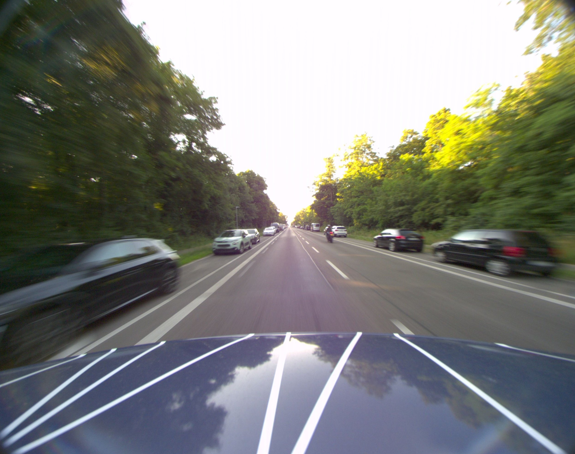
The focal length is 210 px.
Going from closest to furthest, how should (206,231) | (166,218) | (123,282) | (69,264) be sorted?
1. (123,282)
2. (69,264)
3. (166,218)
4. (206,231)

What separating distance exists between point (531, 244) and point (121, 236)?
17.7 m

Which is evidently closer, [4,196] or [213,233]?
[4,196]

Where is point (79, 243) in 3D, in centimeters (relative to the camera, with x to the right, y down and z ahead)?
(-999, 81, 1014)

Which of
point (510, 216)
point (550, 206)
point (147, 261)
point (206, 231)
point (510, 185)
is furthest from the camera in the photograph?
point (206, 231)

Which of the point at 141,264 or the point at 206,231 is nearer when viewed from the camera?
the point at 141,264

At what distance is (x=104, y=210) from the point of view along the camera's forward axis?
13.1 meters

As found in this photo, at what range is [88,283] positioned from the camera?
313 cm

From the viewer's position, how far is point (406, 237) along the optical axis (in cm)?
1181

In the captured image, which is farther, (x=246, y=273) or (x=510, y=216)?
(x=510, y=216)

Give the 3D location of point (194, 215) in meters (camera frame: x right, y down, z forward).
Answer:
(-11.50, -1.41, 25.85)

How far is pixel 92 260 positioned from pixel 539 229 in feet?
62.2

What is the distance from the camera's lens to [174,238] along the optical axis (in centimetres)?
1763

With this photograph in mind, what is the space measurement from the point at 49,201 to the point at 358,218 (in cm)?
3714

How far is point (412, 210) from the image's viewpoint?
22.7m

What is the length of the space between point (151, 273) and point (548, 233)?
1777 cm

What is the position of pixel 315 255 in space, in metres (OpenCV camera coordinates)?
(1.56, 1.58, 11.52)

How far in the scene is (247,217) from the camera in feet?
161

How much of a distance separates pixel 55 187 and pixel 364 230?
3623 centimetres

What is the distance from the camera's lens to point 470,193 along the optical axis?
2257cm

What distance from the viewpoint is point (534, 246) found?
19.7 feet

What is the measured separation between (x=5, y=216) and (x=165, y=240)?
35.3 feet

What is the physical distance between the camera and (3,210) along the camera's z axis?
23.8ft
